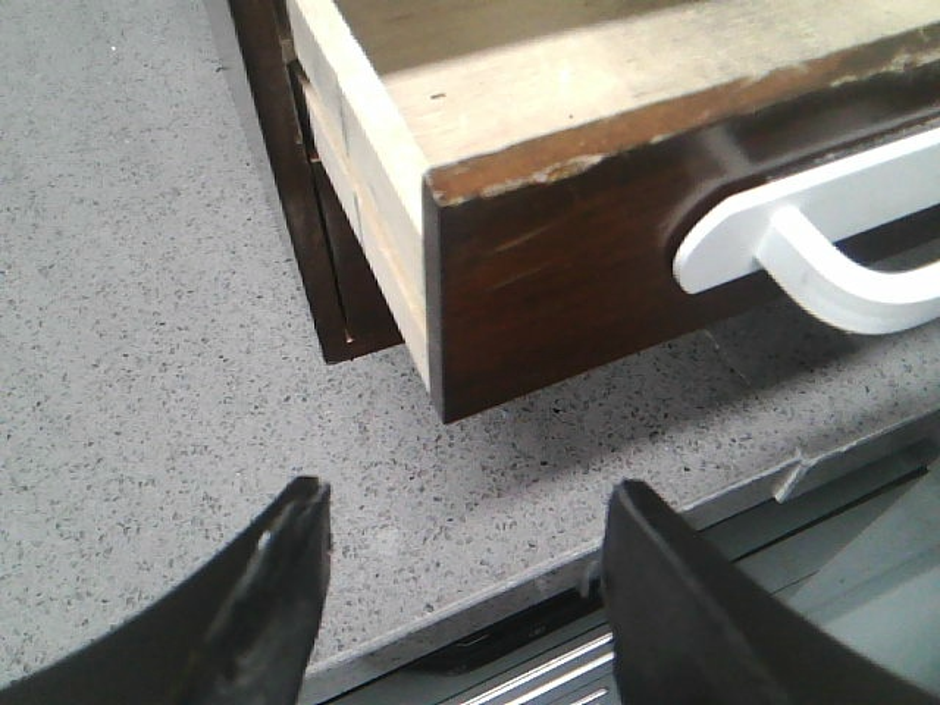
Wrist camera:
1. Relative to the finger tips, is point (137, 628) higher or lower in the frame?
Lower.
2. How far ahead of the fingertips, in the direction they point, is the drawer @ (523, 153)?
3.1 centimetres.
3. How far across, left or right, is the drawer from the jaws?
1.0 centimetres right.
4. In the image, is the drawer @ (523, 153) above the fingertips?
Yes.
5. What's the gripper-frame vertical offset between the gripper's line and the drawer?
5.5 centimetres up.
